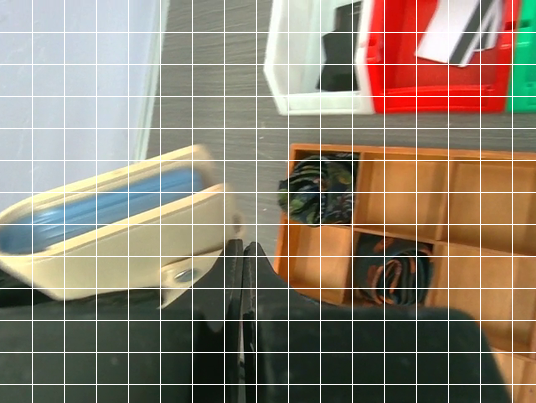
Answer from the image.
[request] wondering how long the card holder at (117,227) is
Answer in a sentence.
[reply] From one end to the other, the card holder at (117,227) is roughly 7.5 centimetres.
